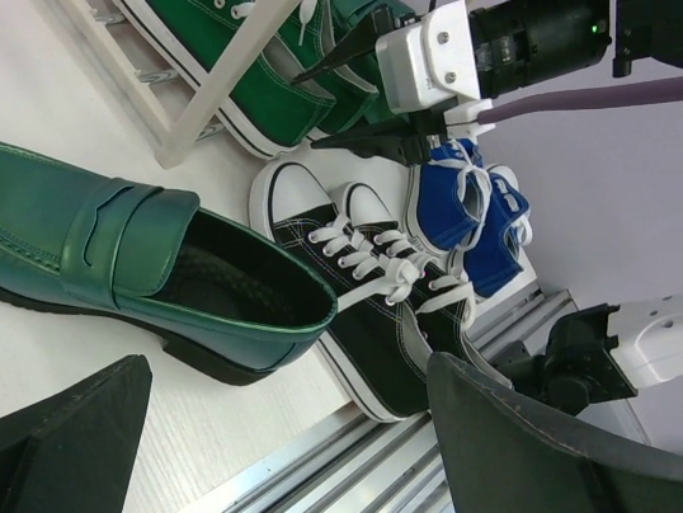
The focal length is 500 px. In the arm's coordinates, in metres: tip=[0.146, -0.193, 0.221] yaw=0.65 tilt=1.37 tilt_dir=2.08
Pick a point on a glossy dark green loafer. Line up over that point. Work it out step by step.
Glossy dark green loafer: at (43, 233)
Where the gripper would land: (97, 458)
Offset right in the image ≈ -0.065 m
Offset up in the image ≈ 0.107 m
Image right, in the arm's axes = (cos(yaw), sin(yaw)) = (cos(0.65), sin(0.65)) = (0.796, 0.605)
Image up, in the arm's axes = (-sin(yaw), cos(yaw)) = (-0.605, 0.796)
Move = offset right * image right + offset up * image up = -0.065 * (0.796, 0.605) + 0.107 * (-0.605, 0.796) = (-0.116, 0.046) m
Target = tip + move = (0.146, -0.193) + (-0.116, 0.046) = (0.030, -0.147) m
Distance to move = sqrt((-0.116)^2 + 0.046^2) = 0.125 m
Lined up already (within 0.02 m)? 0.125 >= 0.02, so no
